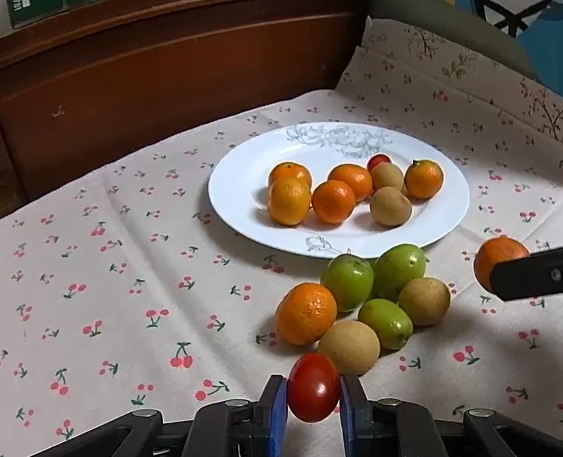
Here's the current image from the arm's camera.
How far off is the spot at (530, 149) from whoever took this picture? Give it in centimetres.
36.1 cm

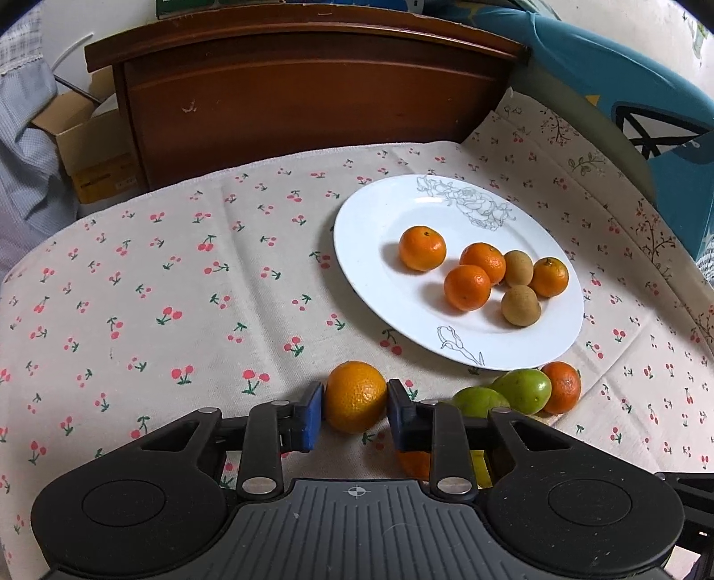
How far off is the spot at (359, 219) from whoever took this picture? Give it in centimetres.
24.3 cm

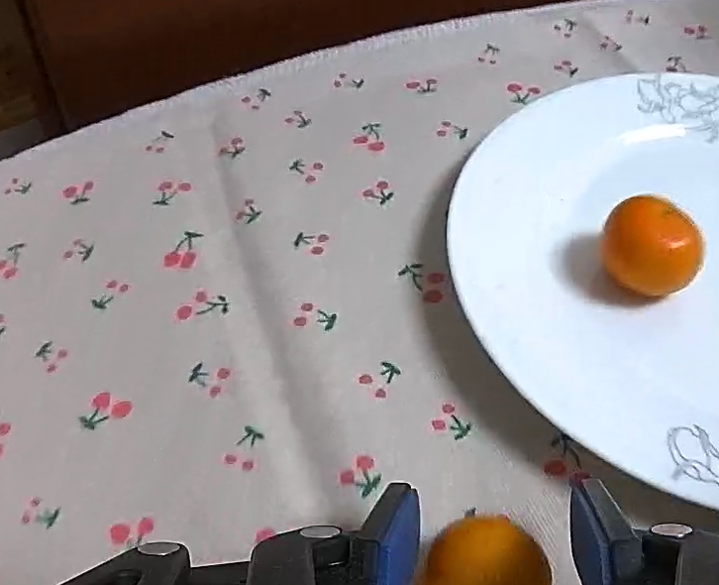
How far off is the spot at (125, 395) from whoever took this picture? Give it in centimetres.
22.3 cm

